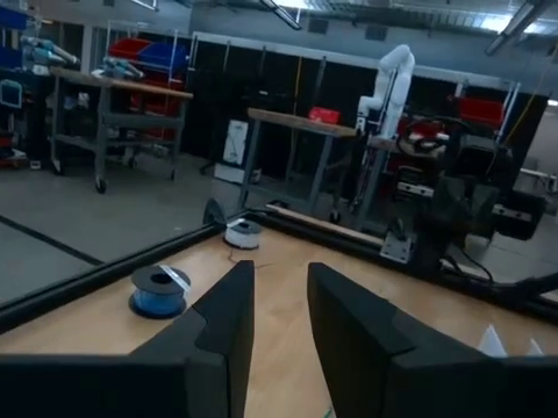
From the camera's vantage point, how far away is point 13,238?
2.063m

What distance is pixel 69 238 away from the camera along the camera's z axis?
2.231m

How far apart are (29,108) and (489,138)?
380.6 centimetres

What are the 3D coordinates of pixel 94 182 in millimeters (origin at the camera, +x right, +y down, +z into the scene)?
(-1720, -244, 3384)

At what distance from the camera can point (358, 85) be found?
13.669ft

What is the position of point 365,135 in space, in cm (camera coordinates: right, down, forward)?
(60.4, -51.9, 270.9)

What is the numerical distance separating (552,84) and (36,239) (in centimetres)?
533.0

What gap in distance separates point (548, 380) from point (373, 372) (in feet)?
0.104

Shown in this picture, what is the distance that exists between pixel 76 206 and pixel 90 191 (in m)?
0.426

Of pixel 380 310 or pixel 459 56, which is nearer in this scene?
pixel 380 310

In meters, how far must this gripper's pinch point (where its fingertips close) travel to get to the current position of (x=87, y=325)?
0.337

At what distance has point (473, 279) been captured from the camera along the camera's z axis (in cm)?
70.4

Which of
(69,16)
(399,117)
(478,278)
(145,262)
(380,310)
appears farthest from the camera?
(69,16)

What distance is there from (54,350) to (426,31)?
5.157 metres

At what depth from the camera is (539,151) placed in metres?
4.661

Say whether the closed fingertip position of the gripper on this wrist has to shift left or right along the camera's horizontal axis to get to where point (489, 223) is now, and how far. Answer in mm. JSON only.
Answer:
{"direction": "right", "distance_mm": 282}

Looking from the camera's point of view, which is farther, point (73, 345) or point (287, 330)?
point (287, 330)

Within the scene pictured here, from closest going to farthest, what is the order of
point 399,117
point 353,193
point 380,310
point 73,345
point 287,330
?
1. point 380,310
2. point 73,345
3. point 287,330
4. point 399,117
5. point 353,193

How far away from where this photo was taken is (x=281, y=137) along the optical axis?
12.830 ft

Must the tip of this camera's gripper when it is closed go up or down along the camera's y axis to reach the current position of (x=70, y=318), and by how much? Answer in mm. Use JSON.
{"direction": "down", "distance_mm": 93}

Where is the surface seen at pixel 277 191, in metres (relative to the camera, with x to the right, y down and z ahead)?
(-0.023, -0.163, 3.449)

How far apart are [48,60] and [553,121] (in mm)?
5451

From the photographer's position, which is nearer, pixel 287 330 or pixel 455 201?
pixel 287 330

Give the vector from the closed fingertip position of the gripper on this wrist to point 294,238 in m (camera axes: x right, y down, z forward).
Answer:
(0.029, 0.041, 0.664)

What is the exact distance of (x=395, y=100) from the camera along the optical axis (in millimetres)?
2456

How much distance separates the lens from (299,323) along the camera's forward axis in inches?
18.67

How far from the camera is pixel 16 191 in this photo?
277.2 centimetres
